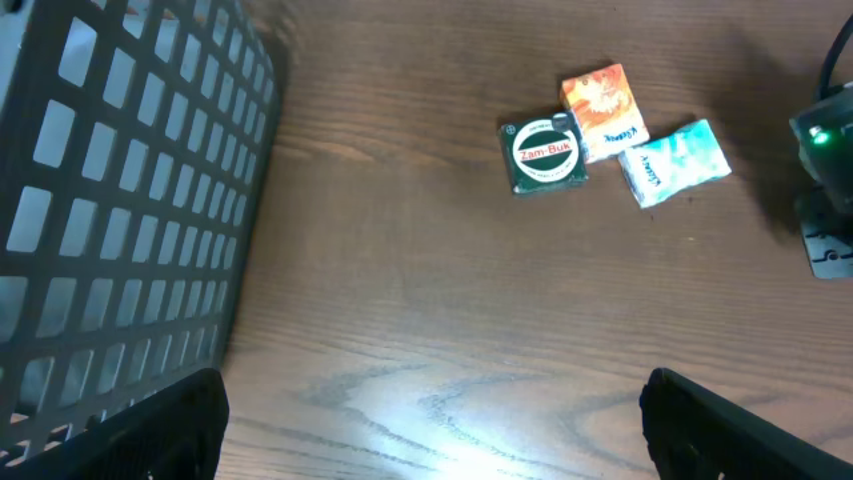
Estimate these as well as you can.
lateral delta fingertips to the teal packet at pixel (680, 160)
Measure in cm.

20.6 to the right

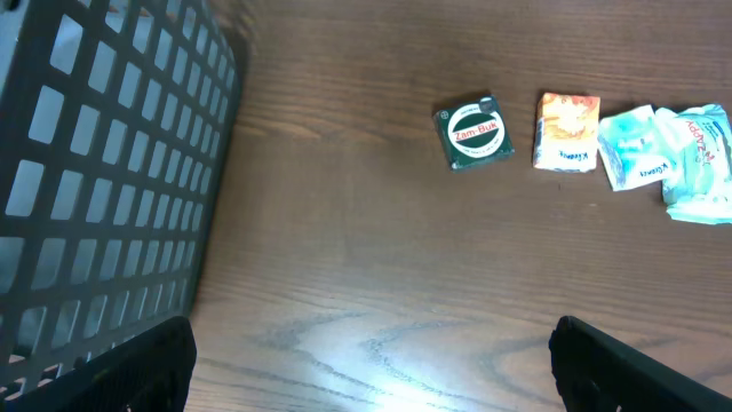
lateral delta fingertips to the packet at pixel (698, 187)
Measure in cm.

30.6 to the right

